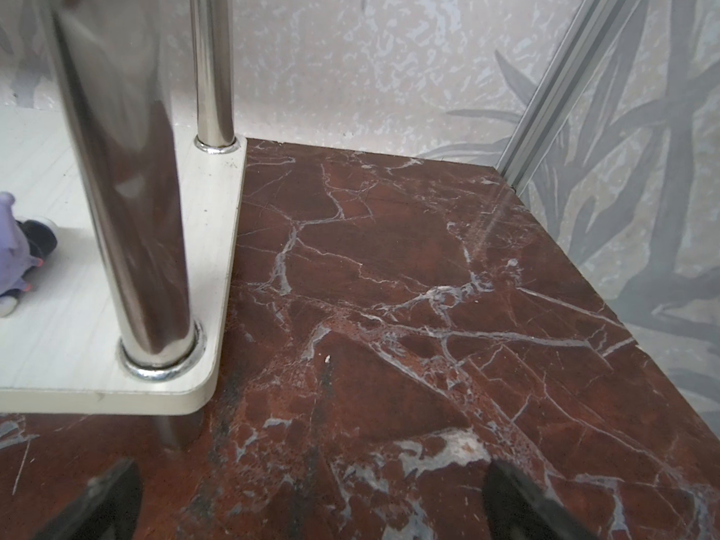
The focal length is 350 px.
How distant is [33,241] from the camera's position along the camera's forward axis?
120 millimetres

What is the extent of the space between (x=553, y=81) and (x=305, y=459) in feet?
1.538

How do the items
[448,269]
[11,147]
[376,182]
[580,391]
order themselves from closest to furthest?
[11,147] → [580,391] → [448,269] → [376,182]

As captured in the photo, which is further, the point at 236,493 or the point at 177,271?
the point at 236,493

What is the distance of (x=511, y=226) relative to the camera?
38.4cm

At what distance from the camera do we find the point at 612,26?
404mm

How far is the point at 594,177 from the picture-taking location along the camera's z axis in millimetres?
421

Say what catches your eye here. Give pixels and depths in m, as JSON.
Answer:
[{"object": "chrome post", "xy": [124, 179], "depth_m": 0.070}]

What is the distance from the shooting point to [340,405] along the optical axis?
0.647ft

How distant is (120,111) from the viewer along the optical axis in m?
0.063

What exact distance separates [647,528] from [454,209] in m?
0.263

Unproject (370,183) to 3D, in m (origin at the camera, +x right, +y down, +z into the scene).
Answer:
(0.008, -0.086, 0.382)

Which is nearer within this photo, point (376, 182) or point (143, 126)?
point (143, 126)

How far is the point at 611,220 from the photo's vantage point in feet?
1.312

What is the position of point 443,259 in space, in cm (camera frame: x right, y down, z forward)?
(6.9, -0.8, 31.7)

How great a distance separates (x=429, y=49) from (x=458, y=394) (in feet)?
1.172

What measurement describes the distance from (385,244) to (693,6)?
1.059 ft

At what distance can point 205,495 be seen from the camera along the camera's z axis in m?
0.148
